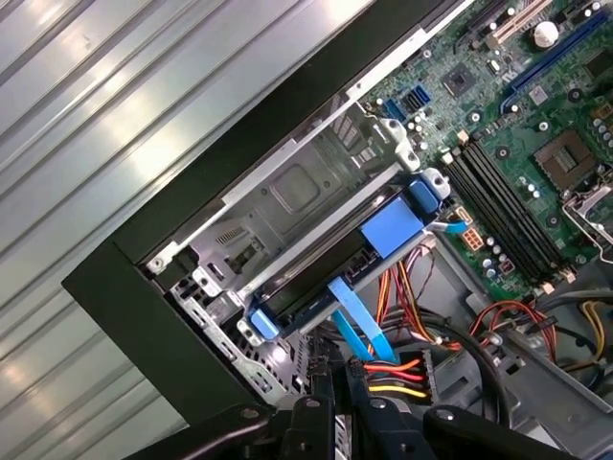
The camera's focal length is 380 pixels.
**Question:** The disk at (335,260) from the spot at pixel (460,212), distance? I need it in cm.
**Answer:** 18.0 centimeters

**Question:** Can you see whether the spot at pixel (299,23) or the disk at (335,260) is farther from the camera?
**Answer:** the spot at pixel (299,23)

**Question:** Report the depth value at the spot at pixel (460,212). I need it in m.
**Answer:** 0.335 meters

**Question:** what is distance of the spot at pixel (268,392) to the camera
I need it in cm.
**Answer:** 20.0 centimeters

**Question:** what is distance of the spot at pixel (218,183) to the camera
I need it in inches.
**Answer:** 7.1 inches

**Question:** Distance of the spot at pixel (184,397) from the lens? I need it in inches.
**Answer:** 7.7 inches

